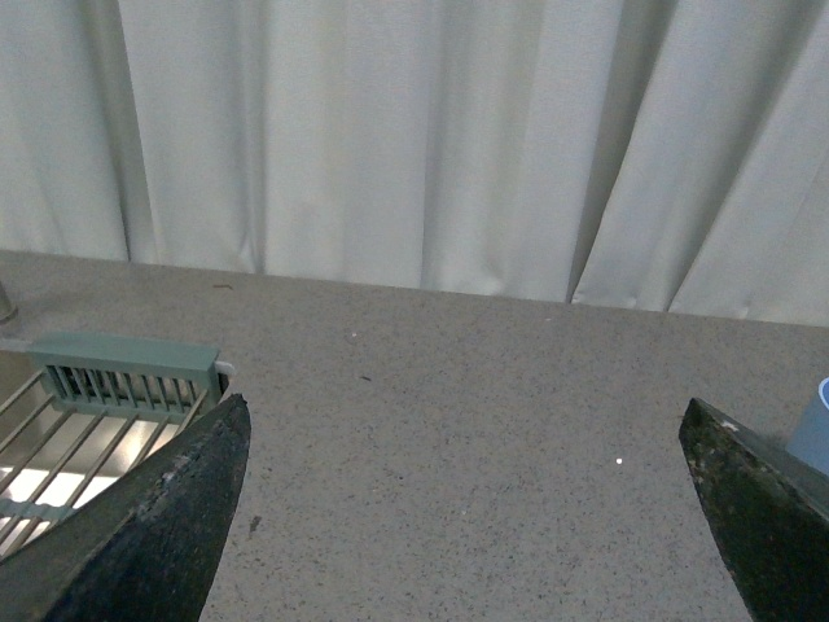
Operator: What's the left/right, up/down, in/out move that gets the jaws onto the cup at (815, 429)?
1. left: 28.8 centimetres / up: 19.5 centimetres / forward: 20.9 centimetres
2. right: 28.8 centimetres / down: 19.5 centimetres / forward: 20.9 centimetres
3. right: 28.8 centimetres / up: 19.5 centimetres / forward: 20.9 centimetres
4. left: 28.8 centimetres / down: 19.5 centimetres / forward: 20.9 centimetres
Robot: 2.
